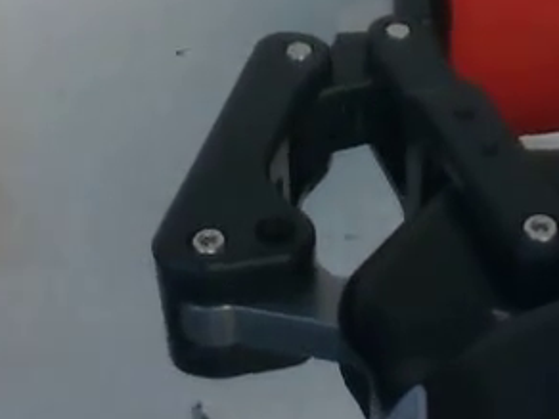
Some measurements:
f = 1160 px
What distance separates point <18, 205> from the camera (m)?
0.439 meters
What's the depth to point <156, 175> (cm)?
43.5 centimeters
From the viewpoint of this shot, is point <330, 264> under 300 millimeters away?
no
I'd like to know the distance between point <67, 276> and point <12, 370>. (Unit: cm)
5.0 centimeters
